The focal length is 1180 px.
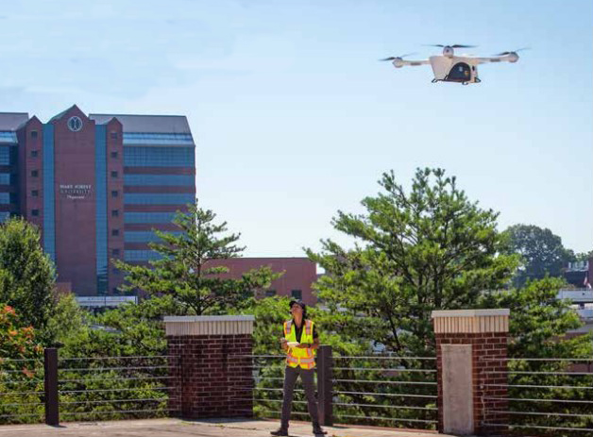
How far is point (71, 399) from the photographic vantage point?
29.1 m

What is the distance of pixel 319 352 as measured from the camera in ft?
52.9

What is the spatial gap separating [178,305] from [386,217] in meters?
11.1

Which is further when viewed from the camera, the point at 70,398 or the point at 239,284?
the point at 239,284

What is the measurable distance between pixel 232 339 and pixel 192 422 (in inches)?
54.4

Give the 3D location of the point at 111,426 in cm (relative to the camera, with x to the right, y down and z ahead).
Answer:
(-256, 288, 1641)

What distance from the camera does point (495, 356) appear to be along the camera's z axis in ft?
48.1

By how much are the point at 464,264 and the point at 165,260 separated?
1562cm

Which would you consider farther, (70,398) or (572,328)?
(572,328)

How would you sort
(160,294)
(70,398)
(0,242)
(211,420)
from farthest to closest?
1. (0,242)
2. (160,294)
3. (70,398)
4. (211,420)

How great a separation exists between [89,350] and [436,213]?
1234 centimetres

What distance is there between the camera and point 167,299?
45.4 metres

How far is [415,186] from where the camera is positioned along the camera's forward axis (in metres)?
39.9

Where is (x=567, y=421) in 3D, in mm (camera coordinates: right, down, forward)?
(6933, 5203, 30281)

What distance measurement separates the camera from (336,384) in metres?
29.9

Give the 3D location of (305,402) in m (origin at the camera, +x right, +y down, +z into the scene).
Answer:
(0.22, 4.42, 28.38)

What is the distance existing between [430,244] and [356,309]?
314cm

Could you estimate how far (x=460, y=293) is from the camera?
37.1 metres

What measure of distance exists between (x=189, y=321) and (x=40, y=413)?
305 centimetres

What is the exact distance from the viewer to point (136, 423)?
16766 mm

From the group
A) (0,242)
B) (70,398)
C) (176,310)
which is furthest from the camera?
(0,242)

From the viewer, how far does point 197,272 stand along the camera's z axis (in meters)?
49.3

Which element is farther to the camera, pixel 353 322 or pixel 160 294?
pixel 160 294
